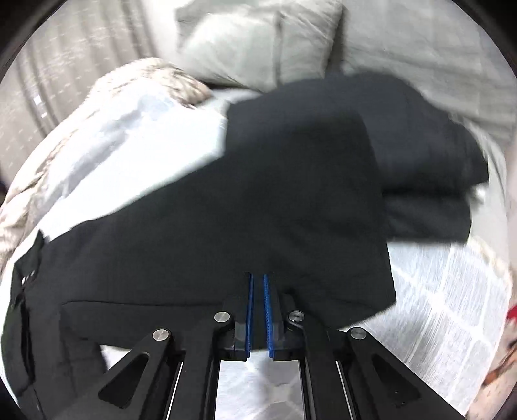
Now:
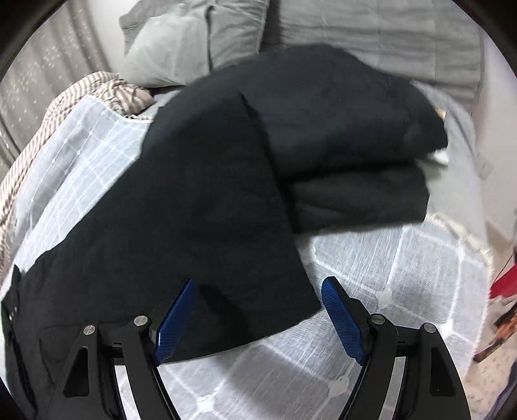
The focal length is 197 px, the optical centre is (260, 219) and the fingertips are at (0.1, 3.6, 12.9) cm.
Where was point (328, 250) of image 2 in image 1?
[399, 255]
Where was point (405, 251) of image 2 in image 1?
[452, 265]
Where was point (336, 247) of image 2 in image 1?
[405, 254]
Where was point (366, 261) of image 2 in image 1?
[425, 269]
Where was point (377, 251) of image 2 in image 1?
[433, 263]
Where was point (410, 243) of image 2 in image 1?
[455, 260]
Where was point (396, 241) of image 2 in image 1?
[446, 256]
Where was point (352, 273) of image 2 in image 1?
[416, 277]
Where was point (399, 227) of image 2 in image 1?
[449, 246]
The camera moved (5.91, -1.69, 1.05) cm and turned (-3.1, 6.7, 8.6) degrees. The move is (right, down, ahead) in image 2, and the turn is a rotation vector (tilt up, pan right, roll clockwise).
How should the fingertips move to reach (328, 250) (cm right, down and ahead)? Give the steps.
In image 1: (399, 255)
Lens distortion: too large to triangulate
Depth ≈ 15.1 cm
Right of the camera ≈ 5.5 cm
Down from the camera ≈ 2.5 cm
Offset = (right, down, depth) - fingertips = (5.5, 2.5, 15.1) - (0.1, 3.6, 12.9) = (5.4, -1.1, 2.2) cm
Is that point where the fingertips would close? no
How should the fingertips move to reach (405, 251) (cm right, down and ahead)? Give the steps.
In image 1: (452, 265)
Lens distortion: large, but it mostly cancels out here
Corrected for the turn = (452, 265) rotated by (3.1, -6.7, -8.6) degrees = (414, 226)
Parallax in y = 226 - 251 = -25 px
Pixels from centre = 226 - 219 = 7 px
Depth = (focal length × move down - pixels from centre × move ahead) / parallax = (197 × (-1.69) - 7 × 1.05) / (-25) = (-332.93 - 7.35) / (-25) = -340.28 / (-25) = 13.6 cm
Right of the camera ≈ 12.7 cm
Down from the camera ≈ 2.8 cm
Offset = (right, down, depth) - fingertips = (12.7, 2.8, 13.6) - (0.1, 3.6, 12.9) = (12.6, -0.8, 0.7) cm
Is that point where the fingertips would close? no
